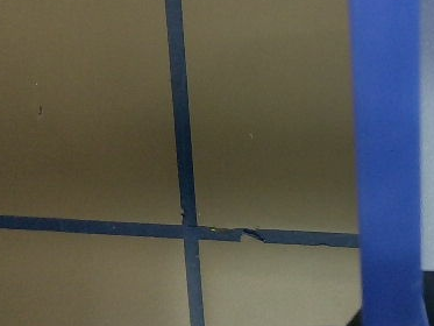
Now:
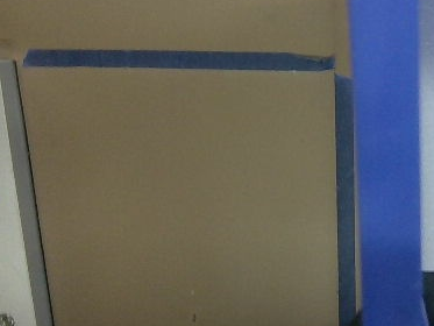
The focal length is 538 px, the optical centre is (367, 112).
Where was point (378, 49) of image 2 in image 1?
moved
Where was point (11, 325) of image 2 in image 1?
out of view
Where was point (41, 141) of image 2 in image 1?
out of view
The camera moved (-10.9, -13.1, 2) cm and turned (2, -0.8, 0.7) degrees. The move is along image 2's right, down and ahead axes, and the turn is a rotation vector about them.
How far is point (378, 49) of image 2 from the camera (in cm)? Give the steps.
Match in image 1: it moved, so can't triangulate
Depth by eye: about 8.6 cm
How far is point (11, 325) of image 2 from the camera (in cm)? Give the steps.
Match in image 1: out of view, so can't triangulate
Depth by eye: about 34.3 cm
